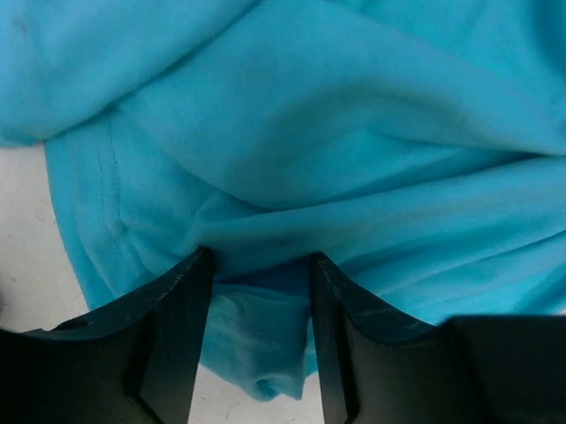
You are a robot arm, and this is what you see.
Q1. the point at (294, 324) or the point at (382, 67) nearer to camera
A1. The point at (382, 67).

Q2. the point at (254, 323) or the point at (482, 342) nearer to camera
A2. The point at (482, 342).

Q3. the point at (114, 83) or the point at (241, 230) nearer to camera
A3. The point at (114, 83).

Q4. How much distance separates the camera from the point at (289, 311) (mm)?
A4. 144 mm.

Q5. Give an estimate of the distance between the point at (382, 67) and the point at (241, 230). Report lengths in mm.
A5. 70 mm.

